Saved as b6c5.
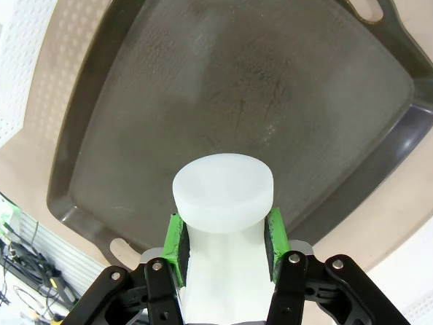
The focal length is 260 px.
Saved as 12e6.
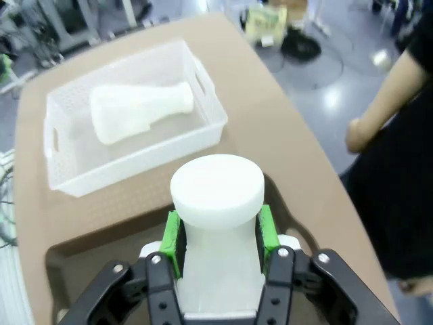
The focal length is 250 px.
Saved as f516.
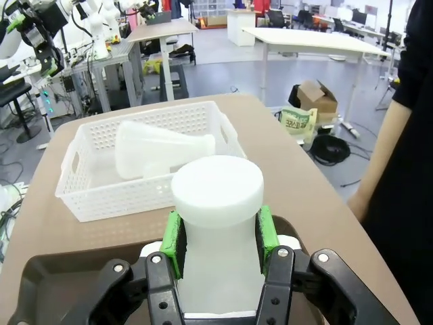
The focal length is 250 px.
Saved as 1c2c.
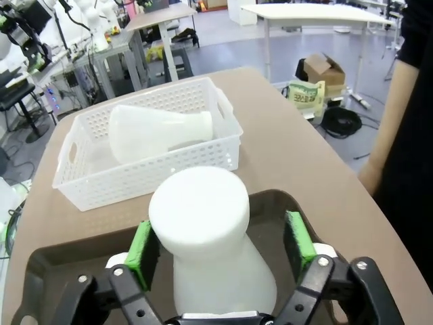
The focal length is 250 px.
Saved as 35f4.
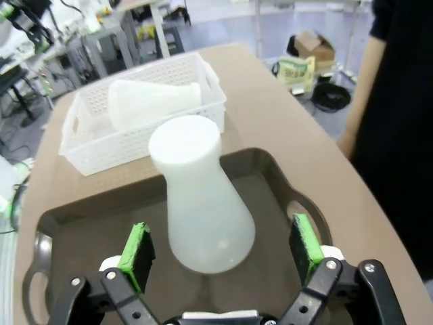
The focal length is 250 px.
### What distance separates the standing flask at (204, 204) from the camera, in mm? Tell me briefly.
Roughly 196 millimetres from the viewpoint.

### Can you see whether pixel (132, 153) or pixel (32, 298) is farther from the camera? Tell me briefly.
It's pixel (132, 153).

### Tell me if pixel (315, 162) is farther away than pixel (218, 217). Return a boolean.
True

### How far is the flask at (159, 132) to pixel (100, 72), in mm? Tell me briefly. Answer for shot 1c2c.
The distance is about 1863 millimetres.

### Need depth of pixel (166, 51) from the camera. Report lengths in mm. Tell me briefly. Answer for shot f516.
It's about 1959 millimetres away.

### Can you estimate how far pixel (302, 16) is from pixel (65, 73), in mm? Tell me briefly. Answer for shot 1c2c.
Roughly 1913 millimetres in a straight line.

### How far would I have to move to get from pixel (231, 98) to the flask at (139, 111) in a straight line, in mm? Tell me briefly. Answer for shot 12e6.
approx 178 millimetres

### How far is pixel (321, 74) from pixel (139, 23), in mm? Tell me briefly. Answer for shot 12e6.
Approximately 1585 millimetres.

